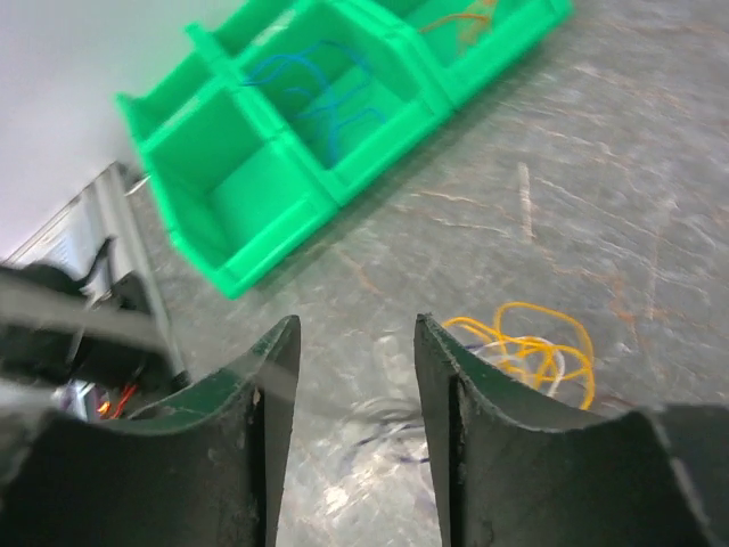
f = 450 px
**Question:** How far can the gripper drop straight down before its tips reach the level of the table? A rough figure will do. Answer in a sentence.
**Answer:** The tips are 0.17m up.

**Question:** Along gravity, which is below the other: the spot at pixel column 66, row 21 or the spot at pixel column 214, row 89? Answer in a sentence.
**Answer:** It's the spot at pixel column 214, row 89.

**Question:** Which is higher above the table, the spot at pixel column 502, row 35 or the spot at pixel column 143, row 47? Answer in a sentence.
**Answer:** It's the spot at pixel column 143, row 47.

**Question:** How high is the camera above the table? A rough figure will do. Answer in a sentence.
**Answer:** It's 0.30m up.

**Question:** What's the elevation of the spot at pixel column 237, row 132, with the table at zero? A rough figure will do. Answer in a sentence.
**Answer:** Its height is 0.03m.

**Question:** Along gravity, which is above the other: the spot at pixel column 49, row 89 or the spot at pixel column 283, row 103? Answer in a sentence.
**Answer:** It's the spot at pixel column 49, row 89.

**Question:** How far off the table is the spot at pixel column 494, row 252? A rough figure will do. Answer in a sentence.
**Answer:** Its height is 0.00m.

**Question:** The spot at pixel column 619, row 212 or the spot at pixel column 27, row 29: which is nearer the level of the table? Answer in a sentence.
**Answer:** It's the spot at pixel column 619, row 212.

